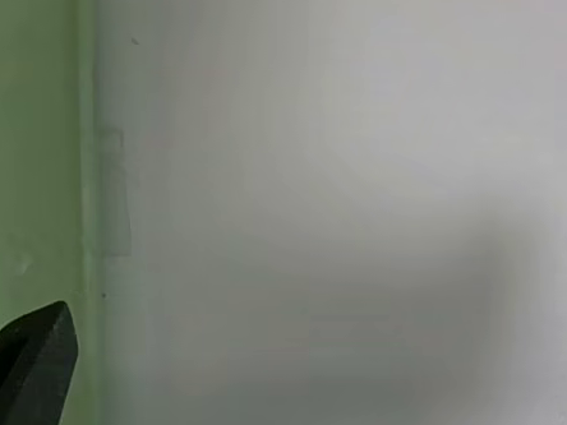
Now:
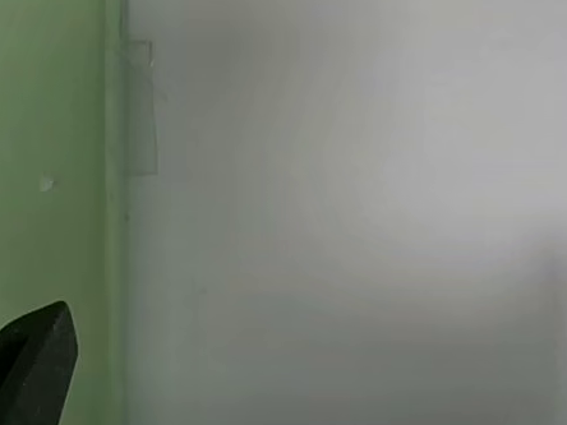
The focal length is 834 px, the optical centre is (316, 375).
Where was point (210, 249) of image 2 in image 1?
[180, 321]
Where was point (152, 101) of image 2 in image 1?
[124, 182]
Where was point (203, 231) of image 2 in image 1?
[174, 304]
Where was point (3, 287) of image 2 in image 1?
out of view
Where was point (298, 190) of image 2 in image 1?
[261, 266]
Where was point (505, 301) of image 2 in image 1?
[450, 368]
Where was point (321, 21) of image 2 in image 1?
[280, 108]
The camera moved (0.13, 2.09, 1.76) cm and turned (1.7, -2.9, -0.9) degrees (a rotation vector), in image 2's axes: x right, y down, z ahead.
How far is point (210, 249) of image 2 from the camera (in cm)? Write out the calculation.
Same point in image 1: (180, 321)
Lens distortion: small
Without the rotation = (180, 321) rotated by (-1.7, 2.9, 0.9) degrees = (224, 344)
Disparity in y = 344 − 249 = 95 px
Pixels from centre = 344 − 375 = -31 px
Depth = (focal length × move down − pixels from centre × move ahead) ÷ disparity = (834 × 2.09 − (-31) × 1.76) ÷ 95 = (1743.06 − (-54.56)) ÷ 95 = 1797.62 ÷ 95 = 18.9 cm
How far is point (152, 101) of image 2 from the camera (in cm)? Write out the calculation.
Same point in image 1: (124, 182)
Lens distortion: small
Without the rotation = (124, 182) rotated by (-1.7, 2.9, 0.9) degrees = (172, 207)
Disparity in y = 207 − 101 = 106 px
Pixels from centre = 207 − 375 = -168 px
Depth = (focal length × move down − pixels from centre × move ahead) ÷ disparity = (834 × 2.09 − (-168) × 1.76) ÷ 106 = (1743.06 − (-295.68)) ÷ 106 = 2038.74 ÷ 106 = 19.2 cm
